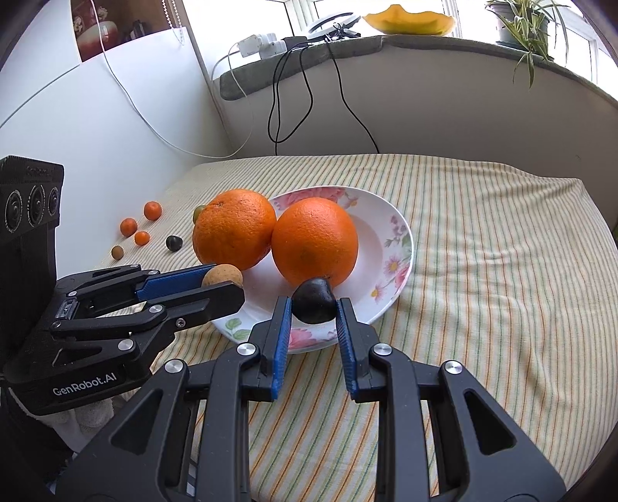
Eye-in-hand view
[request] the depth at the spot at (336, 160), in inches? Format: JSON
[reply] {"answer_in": 13.8}
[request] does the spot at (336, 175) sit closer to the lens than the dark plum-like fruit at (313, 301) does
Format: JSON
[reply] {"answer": false}
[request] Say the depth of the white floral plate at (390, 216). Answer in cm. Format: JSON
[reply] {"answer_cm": 19.6}
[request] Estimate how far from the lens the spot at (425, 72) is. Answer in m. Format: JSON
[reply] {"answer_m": 0.309}
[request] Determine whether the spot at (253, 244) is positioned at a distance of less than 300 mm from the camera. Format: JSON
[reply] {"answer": true}
